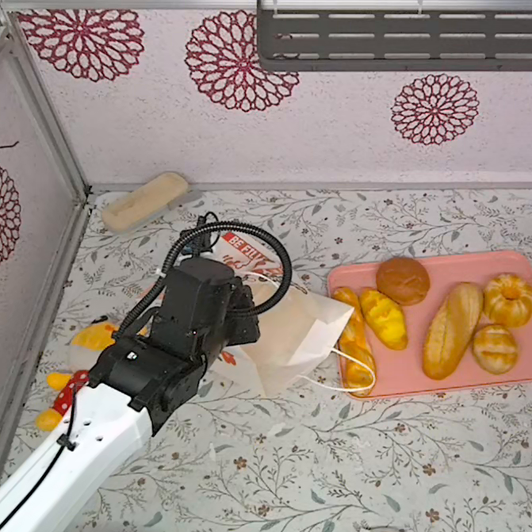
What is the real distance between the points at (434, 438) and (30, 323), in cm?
75.4
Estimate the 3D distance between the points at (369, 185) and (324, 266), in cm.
24.5
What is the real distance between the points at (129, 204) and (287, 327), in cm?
43.9
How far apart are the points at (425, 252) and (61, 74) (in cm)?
74.6
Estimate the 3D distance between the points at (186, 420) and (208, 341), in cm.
35.9
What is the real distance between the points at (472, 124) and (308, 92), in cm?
33.4
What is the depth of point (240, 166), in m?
1.25
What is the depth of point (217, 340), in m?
0.65
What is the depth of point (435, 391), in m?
0.96
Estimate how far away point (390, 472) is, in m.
0.87
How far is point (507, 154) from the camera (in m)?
1.24
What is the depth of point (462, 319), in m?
0.99
